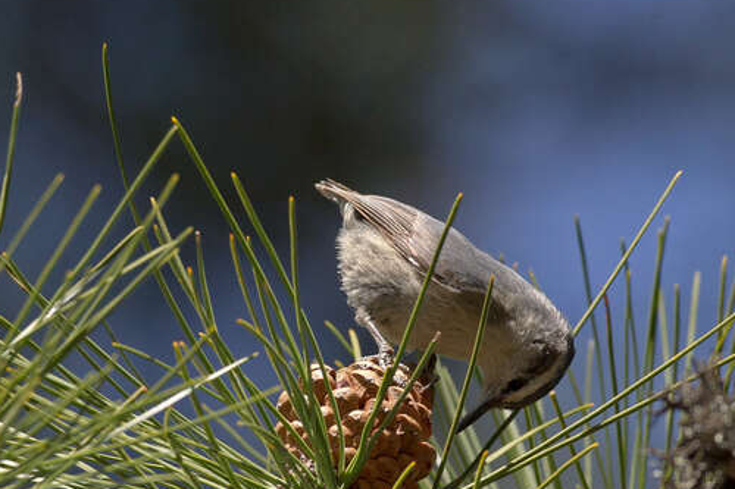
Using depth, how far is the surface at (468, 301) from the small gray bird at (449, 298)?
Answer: 0.6 centimetres.
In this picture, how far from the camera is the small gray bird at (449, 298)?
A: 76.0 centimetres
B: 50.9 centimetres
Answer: B: 50.9 centimetres
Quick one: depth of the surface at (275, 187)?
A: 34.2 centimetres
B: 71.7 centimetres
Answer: B: 71.7 centimetres
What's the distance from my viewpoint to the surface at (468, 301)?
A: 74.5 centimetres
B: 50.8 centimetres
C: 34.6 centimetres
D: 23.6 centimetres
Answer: B: 50.8 centimetres
